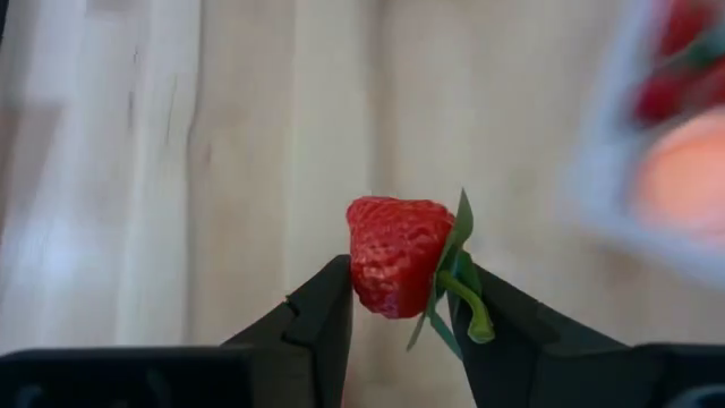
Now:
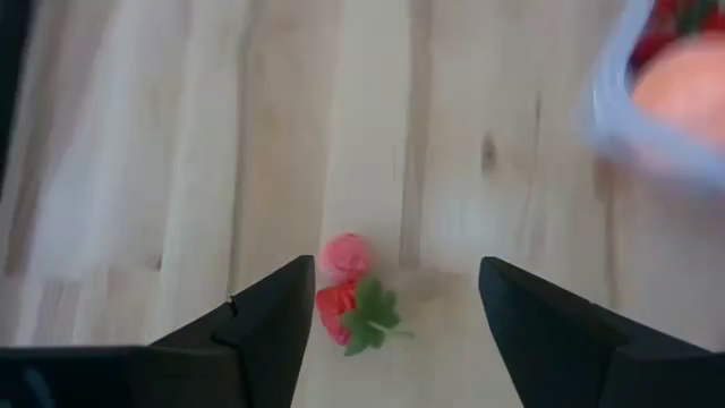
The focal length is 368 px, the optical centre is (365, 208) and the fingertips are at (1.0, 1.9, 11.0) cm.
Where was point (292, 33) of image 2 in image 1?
[243, 123]
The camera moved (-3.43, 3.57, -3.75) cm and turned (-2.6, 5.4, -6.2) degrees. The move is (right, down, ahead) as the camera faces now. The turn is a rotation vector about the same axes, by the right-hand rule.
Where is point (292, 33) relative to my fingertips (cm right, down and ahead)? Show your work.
Match in image 1: (243, 123)
Lens distortion: small
Corrected for the turn = (243, 123) rotated by (2.6, -5.4, 6.2) degrees = (213, 87)
Parallax in x = 213 - 292 = -79 px
Pixels from centre = 213 - 365 = -152 px
Depth = (focal length * move right - pixels from centre * move ahead) / parallax = (368 * (-3.43) - (-152) * (-3.75)) / (-79) = (-1262.24 - 570) / (-79) = -1832.24 / (-79) = 23.2 cm
Right of the camera = (x - centre x) * depth / focal length = (292 - 365) * 23.2 / 368 = -4.6 cm
Down from the camera = (y - centre y) * depth / focal length = (33 - 208) * 23.2 / 368 = -11.0 cm
From the fingertips = (right, down, depth) - fingertips = (-4.6, -11.0, 23.2) - (1.0, 1.9, 11.0) = (-5.6, -12.9, 12.2) cm
Is that point where the fingertips would close? no
